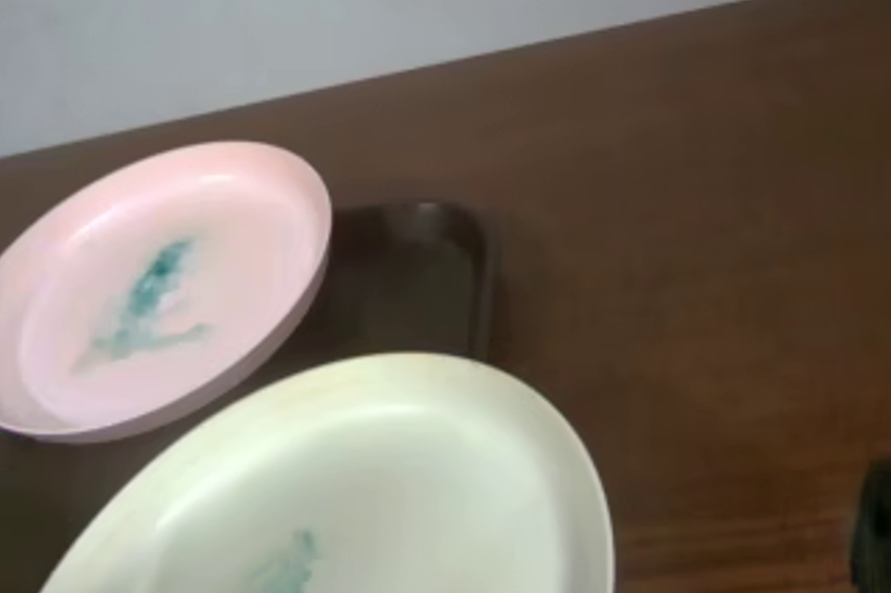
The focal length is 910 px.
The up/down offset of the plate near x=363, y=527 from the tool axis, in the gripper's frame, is 155 mm down.
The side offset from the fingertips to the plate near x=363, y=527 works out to 18 mm to the left.
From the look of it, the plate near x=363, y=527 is 290 mm from the camera.
